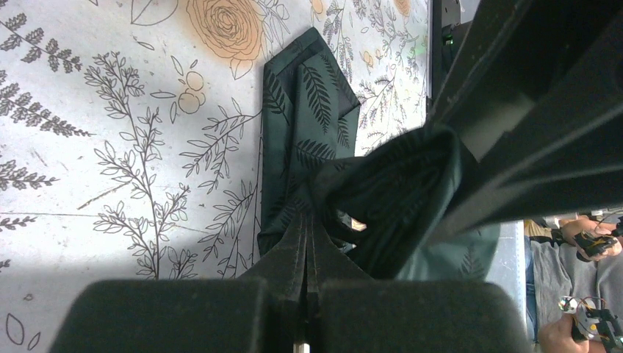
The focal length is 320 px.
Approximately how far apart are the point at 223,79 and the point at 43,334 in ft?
0.370

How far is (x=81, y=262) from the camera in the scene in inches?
3.95

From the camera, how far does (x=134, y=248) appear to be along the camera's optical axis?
0.112 meters

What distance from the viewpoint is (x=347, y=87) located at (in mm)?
217

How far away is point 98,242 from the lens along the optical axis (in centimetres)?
10.4

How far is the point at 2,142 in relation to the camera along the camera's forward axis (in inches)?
3.50

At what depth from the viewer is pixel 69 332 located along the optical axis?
0.030 meters

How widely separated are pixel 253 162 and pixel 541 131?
0.115 m

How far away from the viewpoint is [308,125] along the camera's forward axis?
0.174m

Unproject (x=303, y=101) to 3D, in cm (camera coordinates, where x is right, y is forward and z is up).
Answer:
(-0.5, 17.2, 4.3)

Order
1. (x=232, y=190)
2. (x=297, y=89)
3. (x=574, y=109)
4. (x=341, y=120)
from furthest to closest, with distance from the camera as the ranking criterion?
1. (x=341, y=120)
2. (x=297, y=89)
3. (x=232, y=190)
4. (x=574, y=109)

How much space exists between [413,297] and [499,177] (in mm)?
79

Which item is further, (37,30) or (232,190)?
(232,190)

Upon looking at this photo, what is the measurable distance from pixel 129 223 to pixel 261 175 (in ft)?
0.209

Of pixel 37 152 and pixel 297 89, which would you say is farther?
pixel 297 89

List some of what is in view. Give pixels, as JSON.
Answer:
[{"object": "dark green tie", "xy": [308, 96]}]

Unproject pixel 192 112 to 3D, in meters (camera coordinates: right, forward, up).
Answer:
(-0.051, 0.133, 0.029)

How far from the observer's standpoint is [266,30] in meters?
0.167
